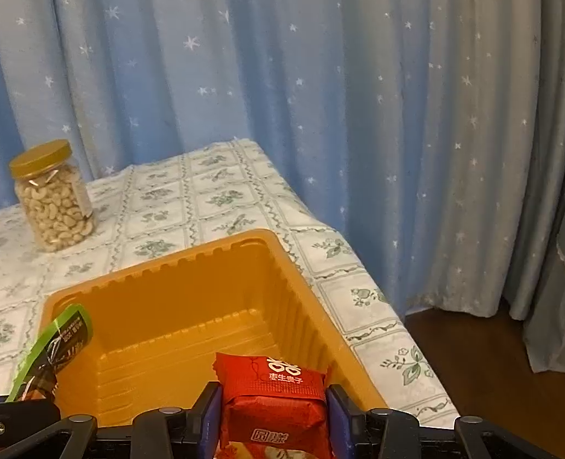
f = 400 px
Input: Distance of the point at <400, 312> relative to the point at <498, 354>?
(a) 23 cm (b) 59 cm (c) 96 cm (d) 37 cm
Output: (d) 37 cm
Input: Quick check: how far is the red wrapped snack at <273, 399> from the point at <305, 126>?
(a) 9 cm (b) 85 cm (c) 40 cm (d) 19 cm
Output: (b) 85 cm
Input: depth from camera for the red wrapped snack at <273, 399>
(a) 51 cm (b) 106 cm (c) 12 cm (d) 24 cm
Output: (c) 12 cm
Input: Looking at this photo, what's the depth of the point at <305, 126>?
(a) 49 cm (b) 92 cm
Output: (b) 92 cm
